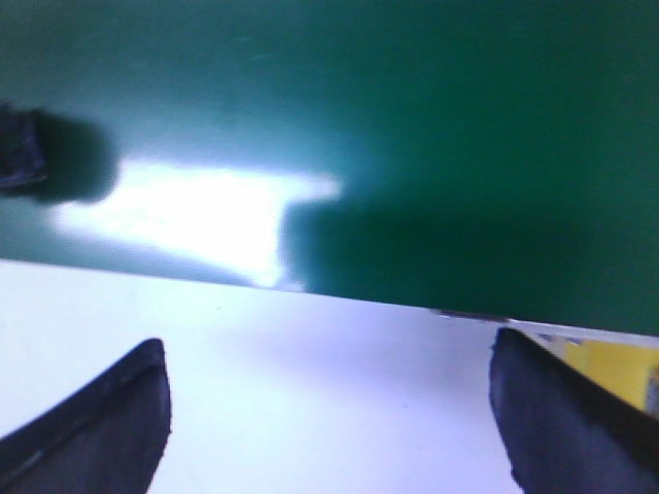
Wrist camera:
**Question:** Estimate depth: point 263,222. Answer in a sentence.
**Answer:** Measured from the camera, point 263,222 is 22.9 centimeters away.

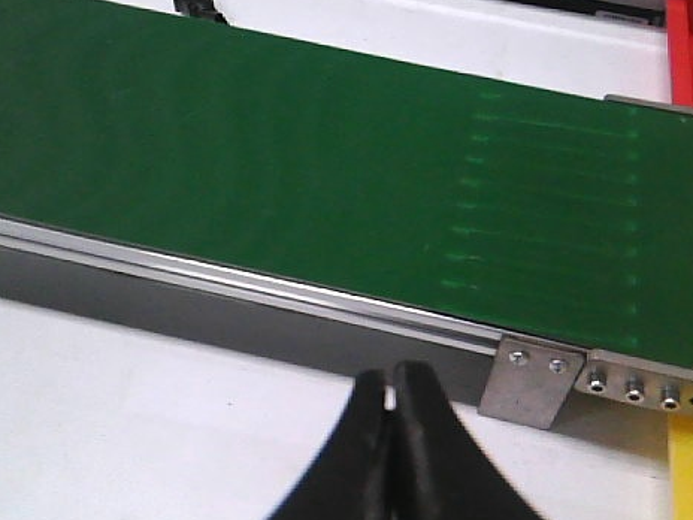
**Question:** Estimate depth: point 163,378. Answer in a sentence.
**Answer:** Measured from the camera, point 163,378 is 35.4 centimeters away.

